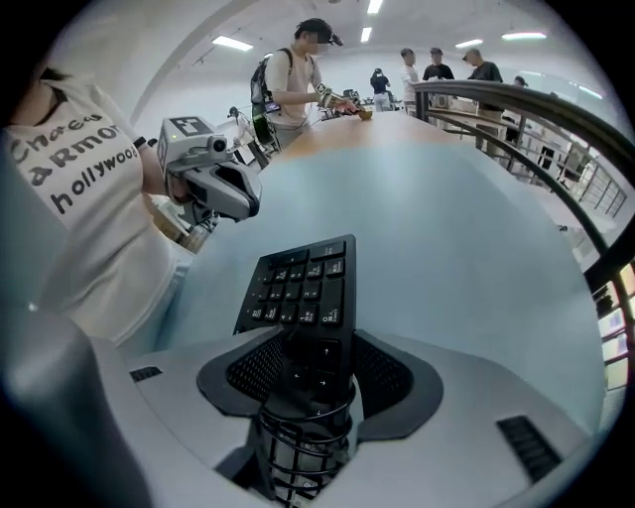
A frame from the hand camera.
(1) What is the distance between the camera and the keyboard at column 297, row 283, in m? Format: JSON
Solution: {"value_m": 0.127}
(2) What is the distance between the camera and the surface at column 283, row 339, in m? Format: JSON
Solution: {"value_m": 0.102}
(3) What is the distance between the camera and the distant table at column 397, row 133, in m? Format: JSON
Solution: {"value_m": 0.480}
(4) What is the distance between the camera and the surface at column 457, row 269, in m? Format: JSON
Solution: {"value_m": 0.141}
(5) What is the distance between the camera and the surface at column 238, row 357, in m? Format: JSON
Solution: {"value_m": 0.062}
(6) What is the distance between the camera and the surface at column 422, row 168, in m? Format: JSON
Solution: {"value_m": 0.281}
